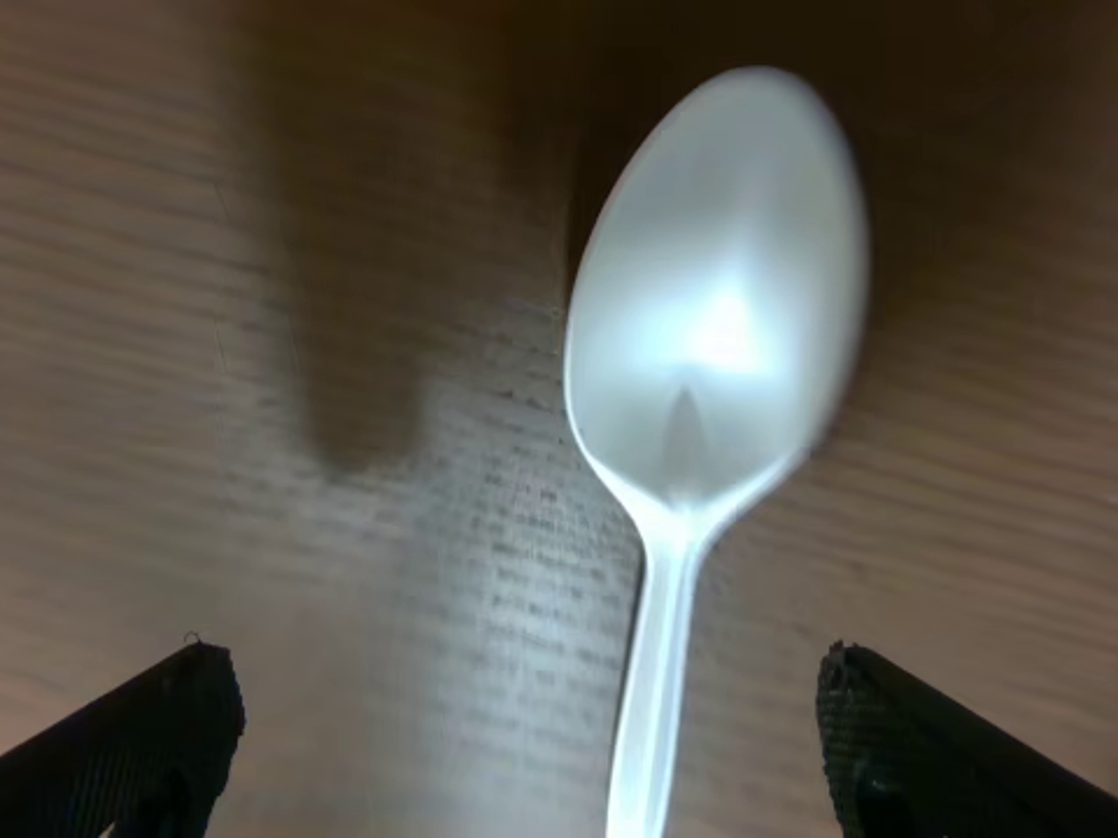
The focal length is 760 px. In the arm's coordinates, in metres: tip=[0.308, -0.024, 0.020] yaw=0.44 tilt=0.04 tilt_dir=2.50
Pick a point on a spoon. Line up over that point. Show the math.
Spoon: at (716, 306)
Spot straight below the gripper: (518, 539)
Offset right in the picture: about 0.025 m
Offset up in the picture: about 0.044 m
Picture right, in the arm's axes = (cos(yaw), sin(yaw)) = (cos(0.44), sin(0.44)) = (0.905, 0.426)
Picture up, in the arm's axes = (-sin(yaw), cos(yaw)) = (-0.426, 0.905)
Move = offset right * picture right + offset up * picture up = 0.025 * (0.905, 0.426) + 0.044 * (-0.426, 0.905) = (0.004, 0.050) m
New position = tip + move = (0.308, -0.024) + (0.004, 0.050) = (0.312, 0.026) m
Distance to move = sqrt(0.004^2 + 0.050^2) = 0.050 m
Lined up before moving (within 0.02 m)? 0.050 >= 0.02, so no
